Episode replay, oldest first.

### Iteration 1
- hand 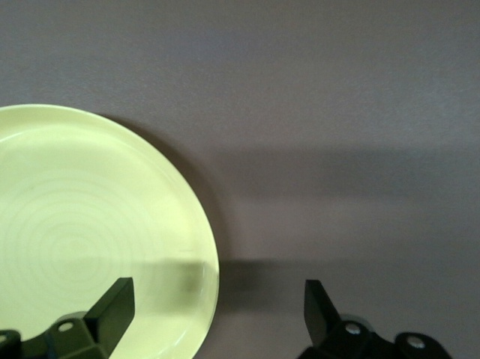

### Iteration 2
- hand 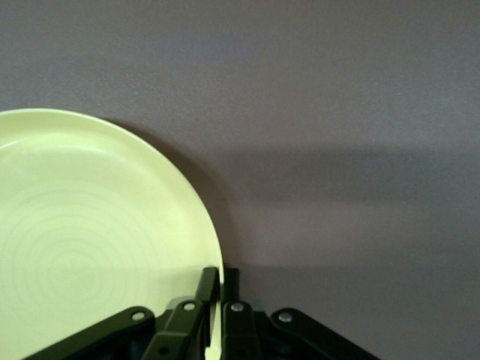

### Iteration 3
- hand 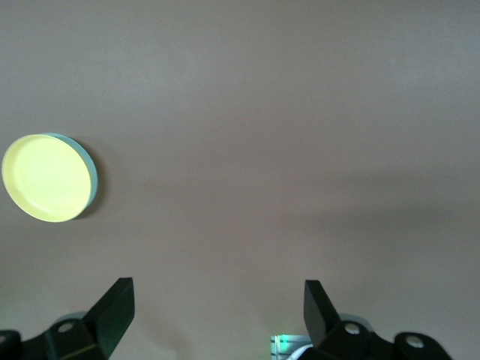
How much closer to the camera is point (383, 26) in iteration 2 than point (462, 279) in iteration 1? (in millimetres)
35 millimeters

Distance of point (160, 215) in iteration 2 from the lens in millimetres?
157 millimeters

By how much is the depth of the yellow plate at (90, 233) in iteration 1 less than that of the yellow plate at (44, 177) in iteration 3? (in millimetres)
445 millimeters

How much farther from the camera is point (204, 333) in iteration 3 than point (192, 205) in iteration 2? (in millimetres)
541 millimeters

